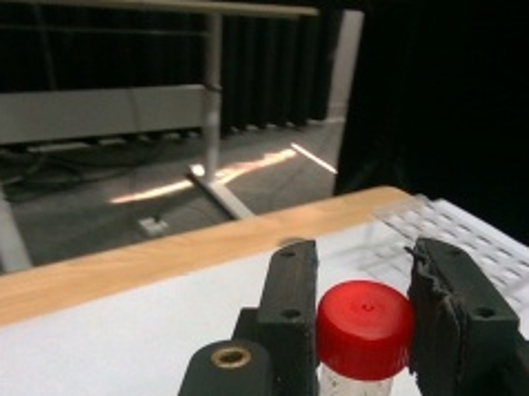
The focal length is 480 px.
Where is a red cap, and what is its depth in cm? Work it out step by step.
Position in the image: (363, 312)
Opposite edges: (364, 281), (364, 379)
Span in the image = 379 - 281 = 98 px
True span ≈ 2.0 cm
Distance = focal length * true span / span in the image = 480 * 2.0 / 98 = 9.8 cm
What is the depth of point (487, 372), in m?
0.076
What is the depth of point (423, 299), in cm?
9.3
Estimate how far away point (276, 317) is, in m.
0.077
